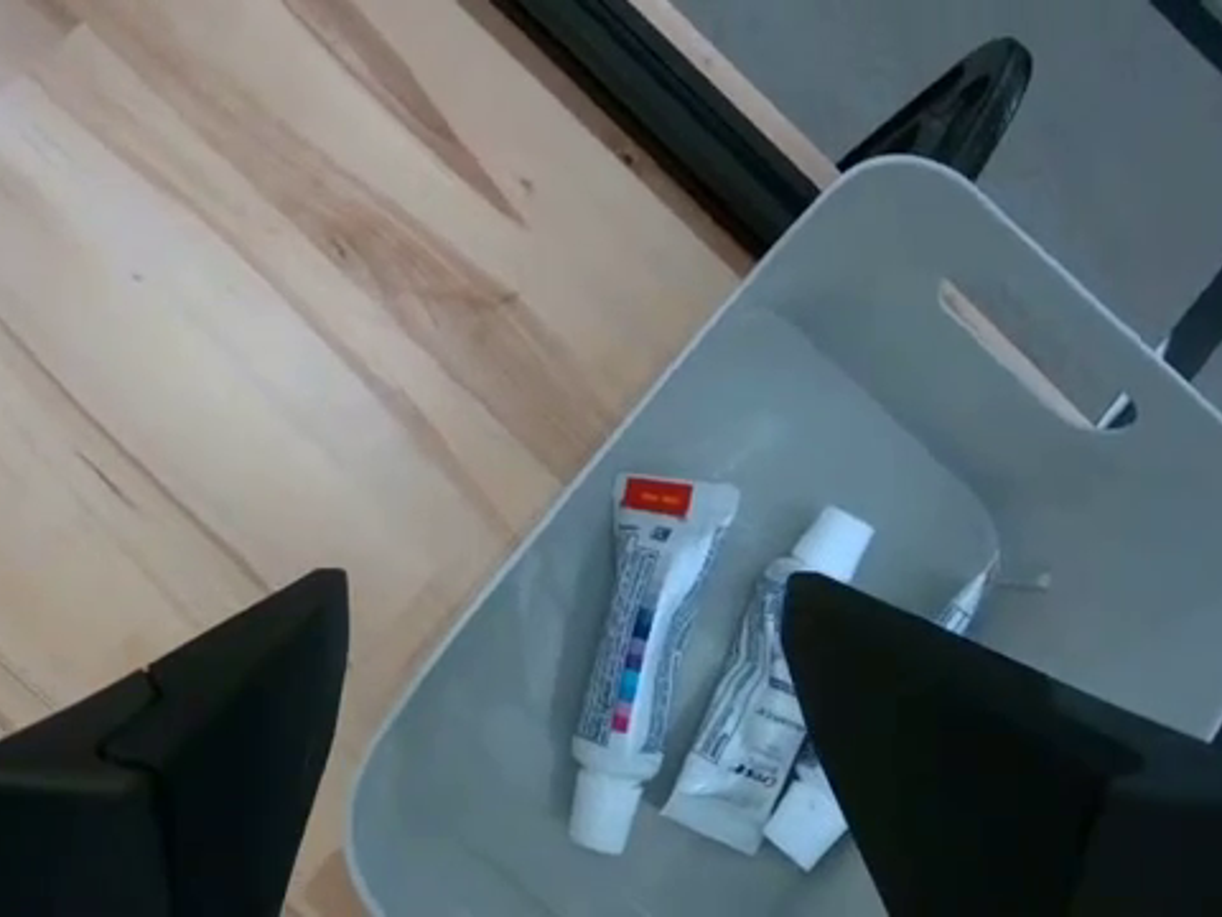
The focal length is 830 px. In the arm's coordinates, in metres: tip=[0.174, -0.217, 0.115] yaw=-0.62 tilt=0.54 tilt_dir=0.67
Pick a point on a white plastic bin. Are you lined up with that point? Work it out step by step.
White plastic bin: at (1101, 635)
Going straight down, the gripper lands at: (453, 596)
Error right in the picture ~ 0.164 m
Error up in the picture ~ -0.011 m
Picture right, in the arm's axes = (cos(yaw), sin(yaw)) = (cos(-0.62), sin(-0.62)) = (0.814, -0.581)
Picture up, in the arm's axes = (-sin(yaw), cos(yaw)) = (0.581, 0.814)
Move = error right * picture right + error up * picture up = 0.164 * (0.814, -0.581) + (-0.011) * (0.581, 0.814) = (0.127, -0.104) m
Goal = tip + move = (0.174, -0.217) + (0.127, -0.104) = (0.301, -0.321) m
Length of the move = sqrt(0.127**2 + (-0.104)**2) = 0.164 m
Lined up (within 0.02 m)? 0.164 >= 0.02, so no
